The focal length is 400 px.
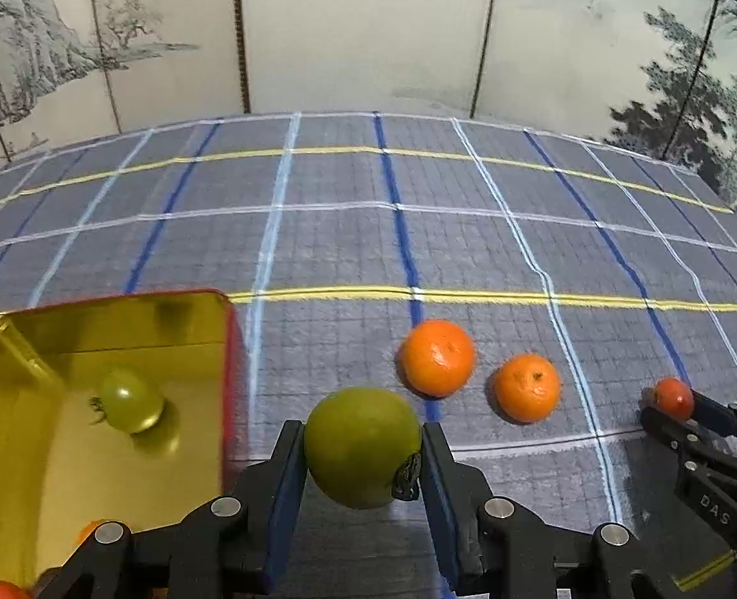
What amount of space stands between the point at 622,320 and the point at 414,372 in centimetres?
18.7

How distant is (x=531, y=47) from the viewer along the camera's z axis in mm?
658

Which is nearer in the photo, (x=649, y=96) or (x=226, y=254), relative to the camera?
(x=226, y=254)

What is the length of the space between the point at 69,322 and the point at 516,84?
0.883m

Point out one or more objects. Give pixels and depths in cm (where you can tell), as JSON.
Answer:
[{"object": "small green tomato", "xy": [128, 399], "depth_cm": 16.8}, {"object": "tin", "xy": [224, 357]}, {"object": "painted folding screen", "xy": [359, 4], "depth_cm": 61.4}]

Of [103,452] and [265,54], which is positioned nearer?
[103,452]

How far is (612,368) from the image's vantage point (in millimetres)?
233

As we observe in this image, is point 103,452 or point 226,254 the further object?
point 226,254

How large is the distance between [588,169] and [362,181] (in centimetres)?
31.0

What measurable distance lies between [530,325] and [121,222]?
35.9 centimetres

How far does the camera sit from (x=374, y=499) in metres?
0.103

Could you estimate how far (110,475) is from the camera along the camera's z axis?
0.165 metres

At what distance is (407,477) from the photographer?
0.099m

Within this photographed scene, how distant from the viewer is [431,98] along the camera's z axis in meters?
0.778

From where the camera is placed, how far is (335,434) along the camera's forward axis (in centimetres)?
10.1

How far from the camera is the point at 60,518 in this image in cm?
14.2

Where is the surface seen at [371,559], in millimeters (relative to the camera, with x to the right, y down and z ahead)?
(2, 117, 151)

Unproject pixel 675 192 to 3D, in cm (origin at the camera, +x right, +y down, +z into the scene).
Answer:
(46.8, -17.3, 45.3)
